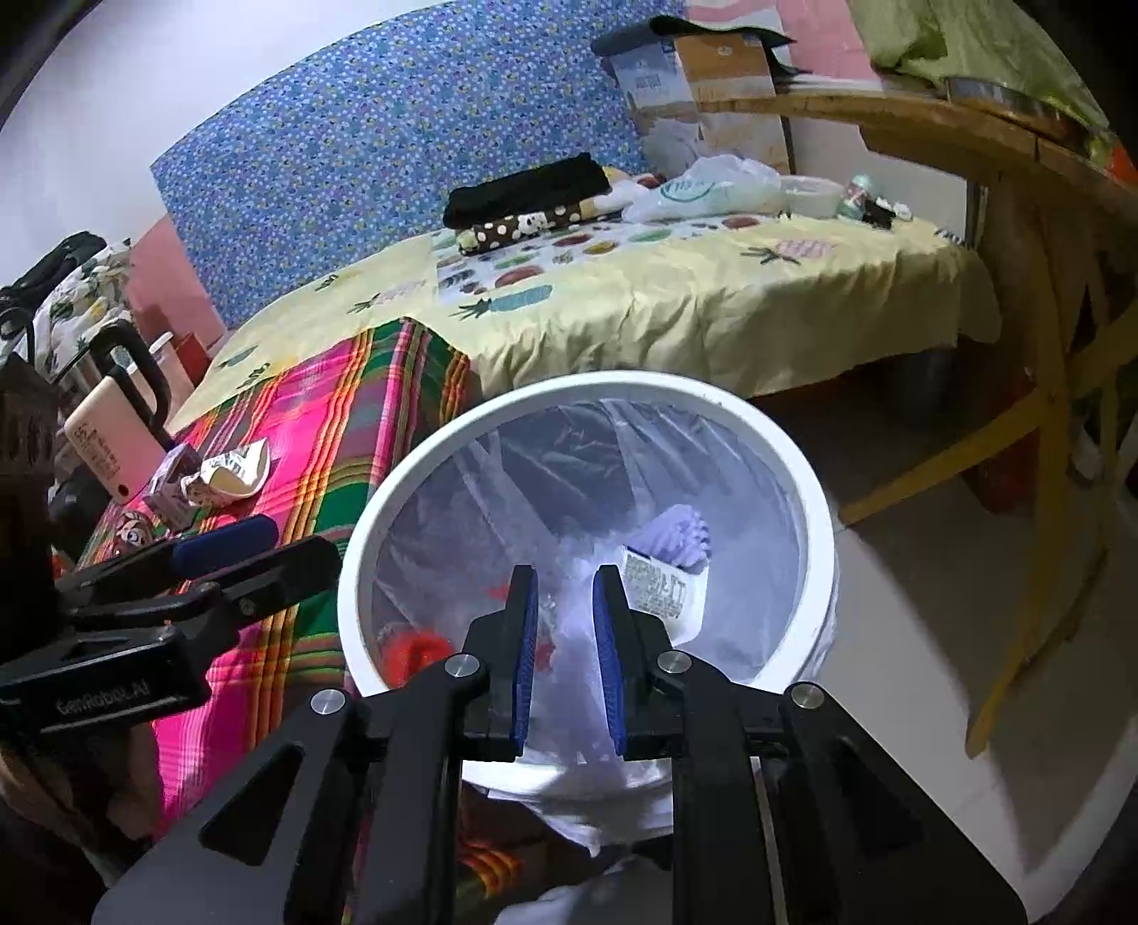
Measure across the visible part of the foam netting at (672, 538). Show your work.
True size ≈ 4.1 cm
Opposite edges: (663, 563), (686, 504)
Size in the image = sqrt((686 - 663)^2 + (563 - 504)^2) = 63 px
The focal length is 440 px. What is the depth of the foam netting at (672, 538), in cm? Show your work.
Depth = focal length * true size / size in the image = 440 * 4.1 / 63 = 28.6 cm
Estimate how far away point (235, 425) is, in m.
0.42
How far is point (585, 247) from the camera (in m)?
0.79
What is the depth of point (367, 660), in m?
0.17
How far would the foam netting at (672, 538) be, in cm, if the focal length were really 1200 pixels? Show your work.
Depth = focal length * true size / size in the image = 1200 * 4.1 / 63 = 78.1 cm
